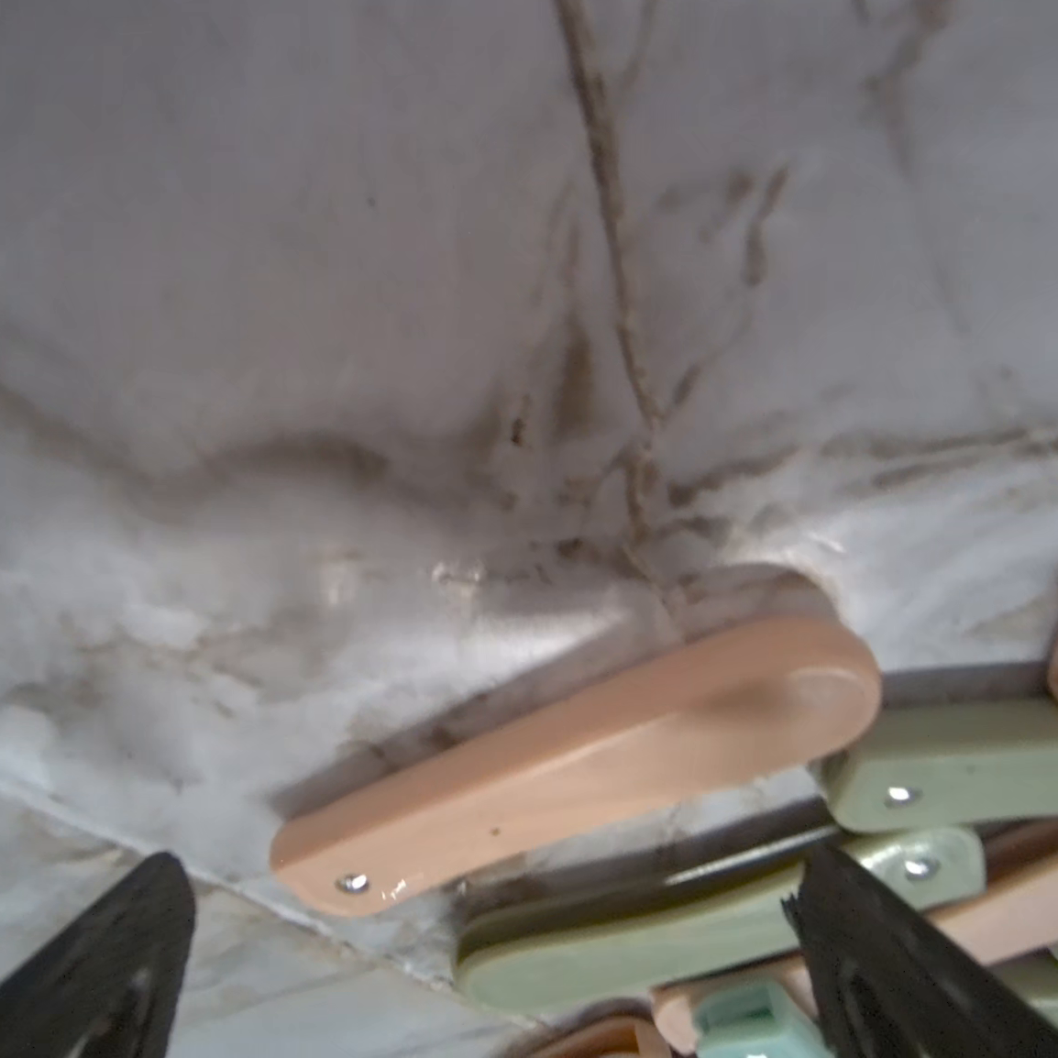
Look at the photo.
the pink knife @ (578, 768) measured width (millimetres): 22
the pink knife @ (578, 768) z distance from camera (millimetres): 91
